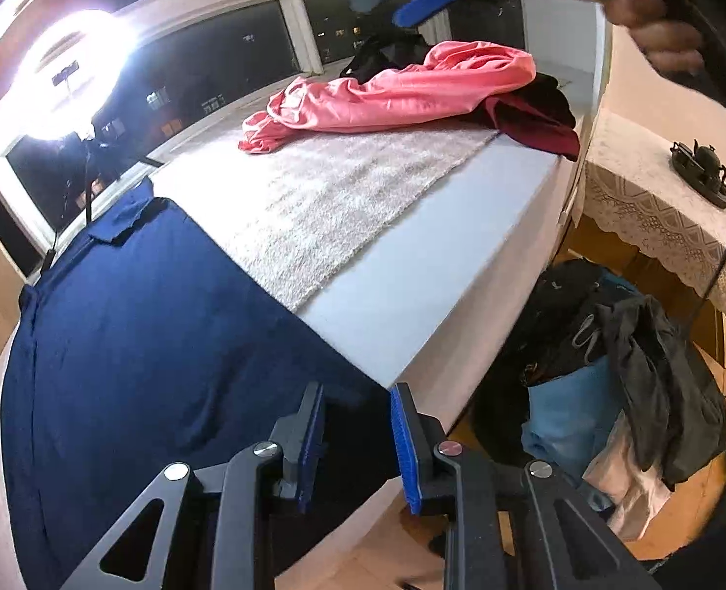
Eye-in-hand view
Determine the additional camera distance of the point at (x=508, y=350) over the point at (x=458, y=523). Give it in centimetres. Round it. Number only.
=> 42
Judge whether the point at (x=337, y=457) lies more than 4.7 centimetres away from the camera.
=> Yes
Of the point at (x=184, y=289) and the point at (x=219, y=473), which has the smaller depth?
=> point at (x=219, y=473)
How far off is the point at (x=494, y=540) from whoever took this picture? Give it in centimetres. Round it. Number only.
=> 4
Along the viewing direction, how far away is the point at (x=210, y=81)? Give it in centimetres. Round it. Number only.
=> 56
